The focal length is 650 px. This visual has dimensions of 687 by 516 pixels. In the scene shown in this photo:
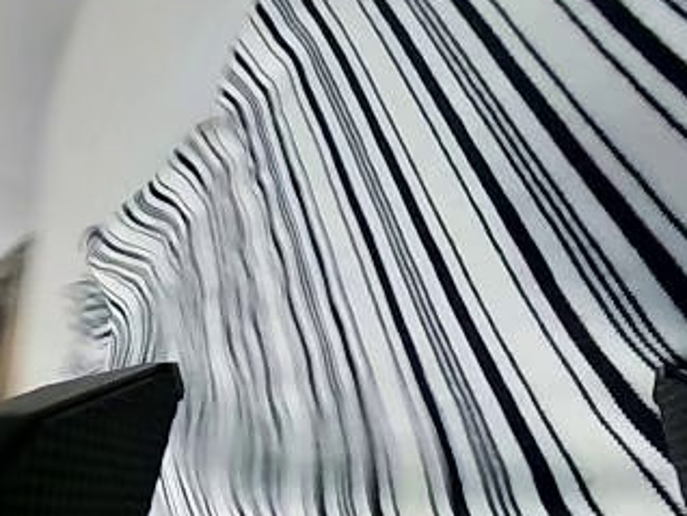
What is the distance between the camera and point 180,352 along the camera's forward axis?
1.060 feet

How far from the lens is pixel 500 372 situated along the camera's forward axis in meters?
0.134

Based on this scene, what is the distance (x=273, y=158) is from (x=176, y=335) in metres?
0.111

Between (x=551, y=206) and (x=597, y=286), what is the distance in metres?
0.022

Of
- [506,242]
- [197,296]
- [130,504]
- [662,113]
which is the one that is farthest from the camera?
[197,296]

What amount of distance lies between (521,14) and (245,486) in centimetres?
17.7

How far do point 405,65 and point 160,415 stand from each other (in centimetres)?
13.5

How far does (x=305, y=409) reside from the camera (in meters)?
0.207

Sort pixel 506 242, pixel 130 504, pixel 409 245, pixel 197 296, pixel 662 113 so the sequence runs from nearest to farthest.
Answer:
pixel 130 504 → pixel 662 113 → pixel 506 242 → pixel 409 245 → pixel 197 296

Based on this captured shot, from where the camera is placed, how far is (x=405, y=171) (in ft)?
0.604

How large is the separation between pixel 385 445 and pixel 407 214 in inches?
2.45

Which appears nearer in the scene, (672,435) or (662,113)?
(672,435)

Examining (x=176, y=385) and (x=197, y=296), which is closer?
(x=176, y=385)

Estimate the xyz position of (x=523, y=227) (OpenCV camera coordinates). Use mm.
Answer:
(38, -7, 138)

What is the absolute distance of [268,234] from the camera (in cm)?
26.1

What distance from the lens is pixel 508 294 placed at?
137mm

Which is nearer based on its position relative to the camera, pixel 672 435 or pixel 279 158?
pixel 672 435

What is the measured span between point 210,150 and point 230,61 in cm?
4.2

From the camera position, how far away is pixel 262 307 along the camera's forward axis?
0.252m

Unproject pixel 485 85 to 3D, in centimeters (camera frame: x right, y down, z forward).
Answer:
(3.4, -4.1, 16.2)

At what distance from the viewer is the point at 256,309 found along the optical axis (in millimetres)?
257

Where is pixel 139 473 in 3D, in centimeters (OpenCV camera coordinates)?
(-2.7, 2.9, 8.9)

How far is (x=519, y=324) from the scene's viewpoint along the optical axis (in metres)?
0.132
